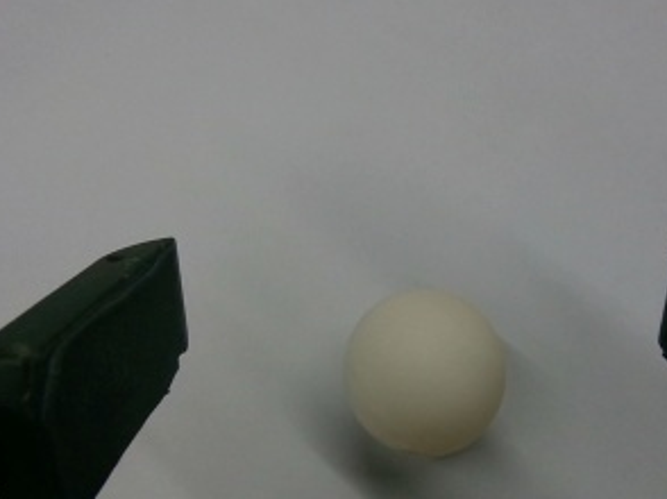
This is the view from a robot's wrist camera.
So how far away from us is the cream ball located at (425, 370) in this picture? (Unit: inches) roughly 4.4 in
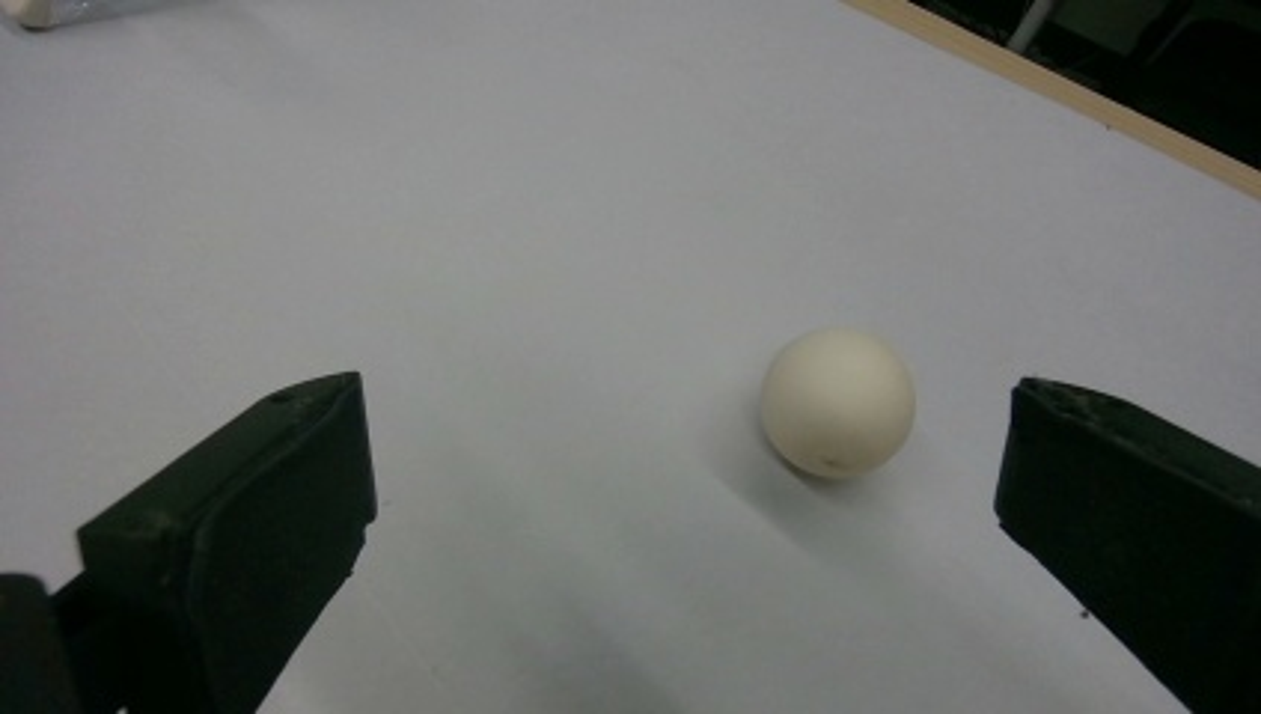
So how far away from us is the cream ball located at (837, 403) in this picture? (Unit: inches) roughly 6.3 in
